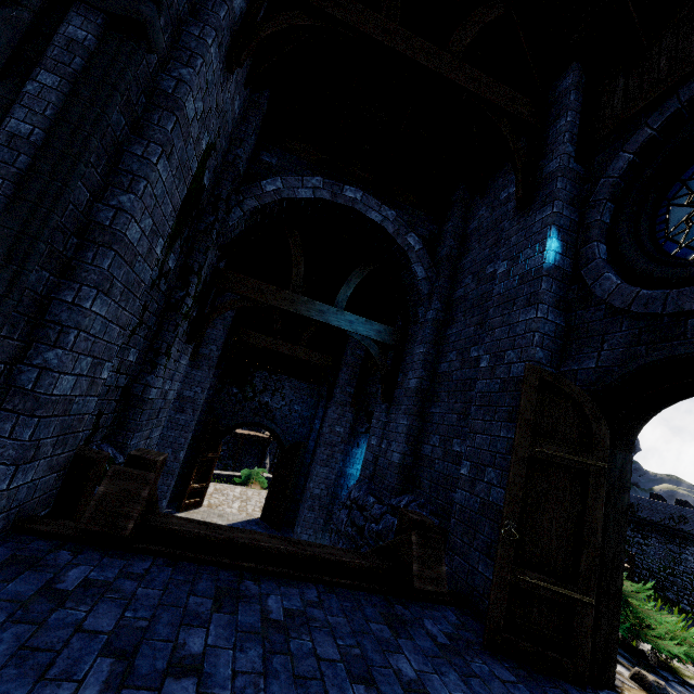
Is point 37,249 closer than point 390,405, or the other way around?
point 37,249

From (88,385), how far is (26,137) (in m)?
2.14

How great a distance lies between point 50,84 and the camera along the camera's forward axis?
224 cm

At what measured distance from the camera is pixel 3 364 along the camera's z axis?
8.50 ft

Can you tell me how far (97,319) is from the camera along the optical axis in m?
3.12

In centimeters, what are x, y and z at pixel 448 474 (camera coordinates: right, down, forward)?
(158, 198, 539)

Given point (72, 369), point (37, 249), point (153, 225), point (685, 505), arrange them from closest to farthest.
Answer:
point (37, 249) → point (72, 369) → point (153, 225) → point (685, 505)

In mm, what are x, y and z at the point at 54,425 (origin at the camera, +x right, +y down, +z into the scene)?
(-2528, 680, 3002)

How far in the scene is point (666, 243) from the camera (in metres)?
3.63

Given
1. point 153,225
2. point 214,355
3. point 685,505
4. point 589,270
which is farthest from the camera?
point 685,505

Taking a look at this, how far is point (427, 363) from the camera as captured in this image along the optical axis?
6961mm

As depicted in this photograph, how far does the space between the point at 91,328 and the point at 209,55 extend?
3.07 meters

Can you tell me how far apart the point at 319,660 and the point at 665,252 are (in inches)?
191

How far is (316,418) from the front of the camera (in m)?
15.3

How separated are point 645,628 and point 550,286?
4.47 m

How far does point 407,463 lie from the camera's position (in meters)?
6.54

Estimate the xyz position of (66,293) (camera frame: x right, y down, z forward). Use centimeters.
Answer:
(-234, -45, 289)

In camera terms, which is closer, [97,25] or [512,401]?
[97,25]

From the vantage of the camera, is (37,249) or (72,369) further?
(72,369)

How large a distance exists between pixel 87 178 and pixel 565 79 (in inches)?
254

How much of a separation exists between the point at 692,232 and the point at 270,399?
14163 mm

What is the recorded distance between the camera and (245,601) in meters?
2.81

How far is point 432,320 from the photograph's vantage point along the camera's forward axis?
7.13m
